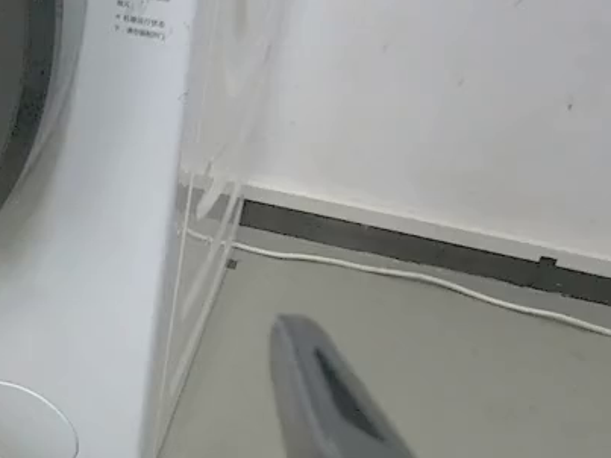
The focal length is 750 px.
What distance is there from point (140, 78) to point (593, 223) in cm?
76.4

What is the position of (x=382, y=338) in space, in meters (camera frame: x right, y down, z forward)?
(0.090, 0.135, 0.959)

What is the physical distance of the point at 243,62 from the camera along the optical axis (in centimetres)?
63.2

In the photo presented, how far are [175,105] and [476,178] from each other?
66.1cm

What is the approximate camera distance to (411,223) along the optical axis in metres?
1.060

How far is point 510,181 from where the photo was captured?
1027 millimetres

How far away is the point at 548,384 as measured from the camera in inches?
37.27

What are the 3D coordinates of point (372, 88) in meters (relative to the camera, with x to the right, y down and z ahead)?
(0.075, -0.172, 0.987)

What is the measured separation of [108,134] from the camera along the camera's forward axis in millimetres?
444

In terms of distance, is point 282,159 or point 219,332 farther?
point 282,159

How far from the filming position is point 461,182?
1.036m

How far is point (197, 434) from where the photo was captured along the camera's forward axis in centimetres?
76.4

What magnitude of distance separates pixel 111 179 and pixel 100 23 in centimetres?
9.7

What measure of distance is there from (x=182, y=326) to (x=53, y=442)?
151 mm

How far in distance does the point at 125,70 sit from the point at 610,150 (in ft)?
2.379

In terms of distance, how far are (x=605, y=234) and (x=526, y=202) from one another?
10.3cm

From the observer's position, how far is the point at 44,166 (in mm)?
461

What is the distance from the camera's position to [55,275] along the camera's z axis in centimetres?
50.5

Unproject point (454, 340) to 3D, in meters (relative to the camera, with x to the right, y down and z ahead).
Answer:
(0.175, 0.138, 0.982)
